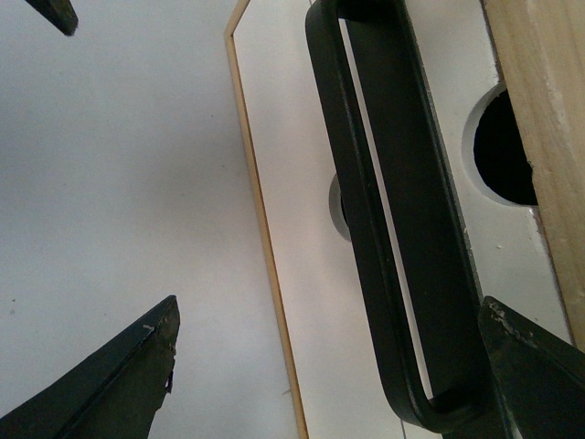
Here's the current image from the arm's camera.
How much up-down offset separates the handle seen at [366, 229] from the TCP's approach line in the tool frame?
0.7 cm up
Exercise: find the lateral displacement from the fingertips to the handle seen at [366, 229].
1.7 cm to the right
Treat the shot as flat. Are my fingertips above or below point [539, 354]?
above
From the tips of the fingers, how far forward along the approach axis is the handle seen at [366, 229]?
3.0 cm
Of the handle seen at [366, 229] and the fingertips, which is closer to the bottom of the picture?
the fingertips
